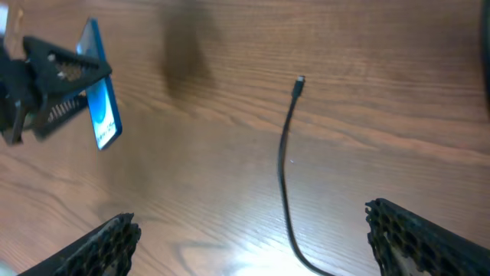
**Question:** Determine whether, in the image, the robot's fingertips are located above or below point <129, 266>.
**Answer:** Above.

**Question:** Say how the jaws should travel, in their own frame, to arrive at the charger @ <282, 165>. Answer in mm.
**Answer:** Right by 54 millimetres, then down by 110 millimetres, then forward by 229 millimetres.

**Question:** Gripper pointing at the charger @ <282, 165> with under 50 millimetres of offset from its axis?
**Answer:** No.

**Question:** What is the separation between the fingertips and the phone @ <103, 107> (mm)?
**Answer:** 277 millimetres.

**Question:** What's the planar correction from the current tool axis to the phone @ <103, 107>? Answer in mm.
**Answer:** Left by 171 millimetres, then down by 22 millimetres.

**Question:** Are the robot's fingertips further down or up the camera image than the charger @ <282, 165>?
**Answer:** Down.

